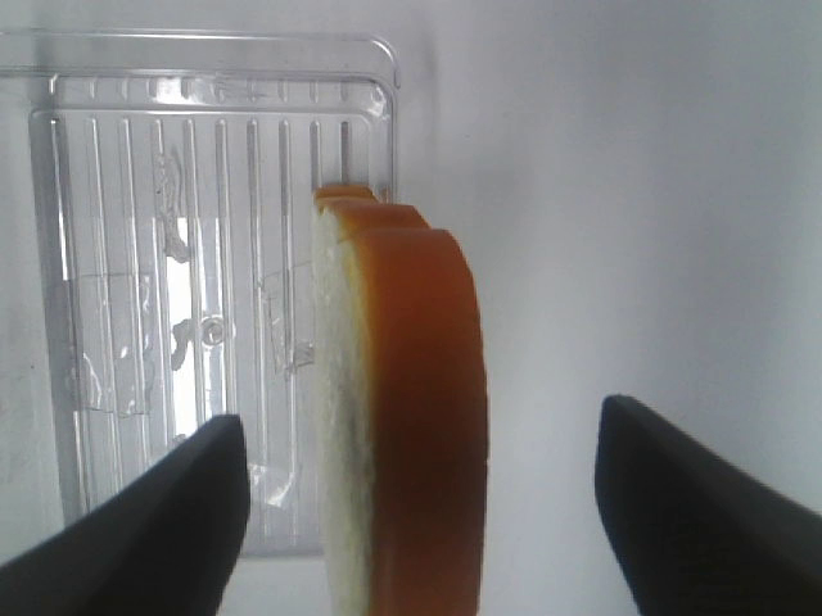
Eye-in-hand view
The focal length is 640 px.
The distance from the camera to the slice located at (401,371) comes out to 0.111 meters.
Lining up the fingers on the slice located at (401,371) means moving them 0.002 meters left and 0.018 meters up.
